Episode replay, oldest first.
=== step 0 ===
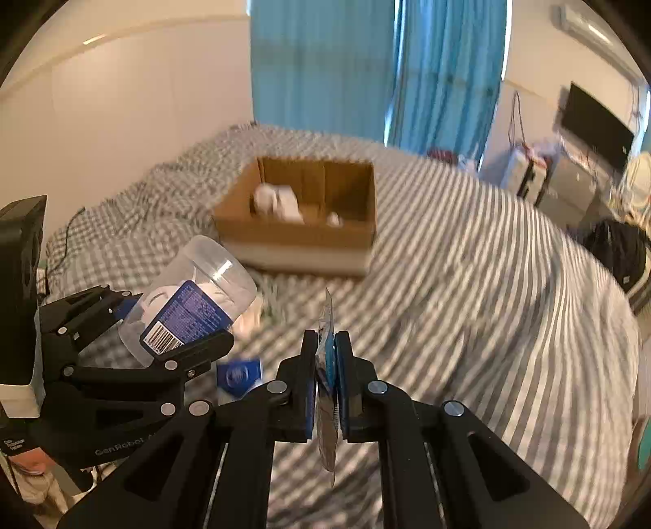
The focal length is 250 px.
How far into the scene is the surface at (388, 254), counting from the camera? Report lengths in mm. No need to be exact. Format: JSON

{"result_mm": 412}

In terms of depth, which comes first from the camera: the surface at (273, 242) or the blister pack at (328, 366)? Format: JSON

{"result": "blister pack at (328, 366)"}

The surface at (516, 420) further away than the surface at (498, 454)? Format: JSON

{"result": true}

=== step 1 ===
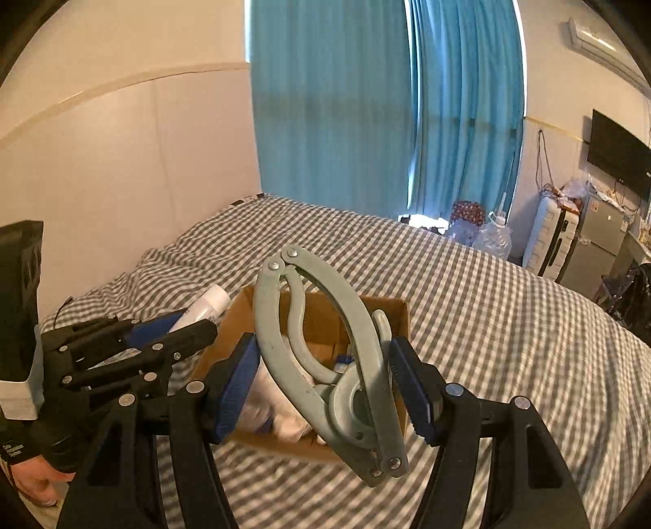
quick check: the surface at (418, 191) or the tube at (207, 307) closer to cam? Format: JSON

{"result": "tube at (207, 307)"}

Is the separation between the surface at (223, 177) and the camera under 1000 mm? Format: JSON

{"result": true}

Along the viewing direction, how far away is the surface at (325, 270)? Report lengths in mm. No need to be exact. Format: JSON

{"result_mm": 129}

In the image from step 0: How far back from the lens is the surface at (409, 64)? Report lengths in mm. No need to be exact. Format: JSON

{"result_mm": 1544}

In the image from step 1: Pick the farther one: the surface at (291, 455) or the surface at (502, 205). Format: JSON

{"result": "surface at (502, 205)"}

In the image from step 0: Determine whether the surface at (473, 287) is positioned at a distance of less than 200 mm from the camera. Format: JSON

{"result": false}

